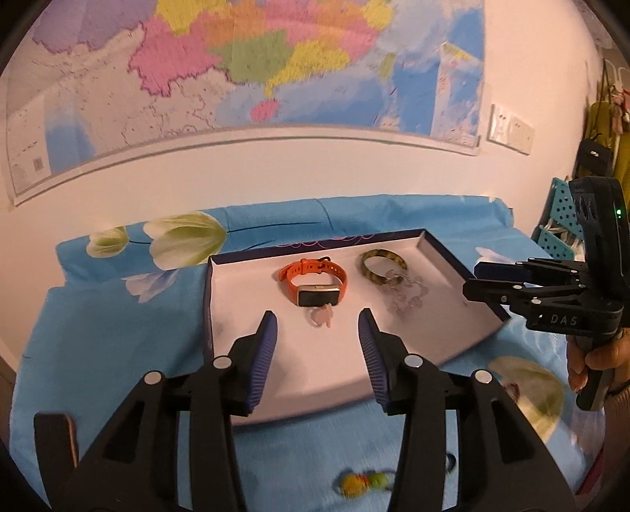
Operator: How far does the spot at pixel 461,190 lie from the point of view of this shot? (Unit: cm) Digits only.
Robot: 44.6
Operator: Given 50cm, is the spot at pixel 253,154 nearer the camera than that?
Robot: yes
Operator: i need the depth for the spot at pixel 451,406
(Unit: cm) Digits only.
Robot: 6.2
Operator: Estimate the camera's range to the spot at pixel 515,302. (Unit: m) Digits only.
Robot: 0.132
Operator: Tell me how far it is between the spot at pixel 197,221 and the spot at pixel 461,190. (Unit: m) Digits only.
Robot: 0.507
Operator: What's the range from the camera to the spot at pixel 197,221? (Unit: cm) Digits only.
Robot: 30.6
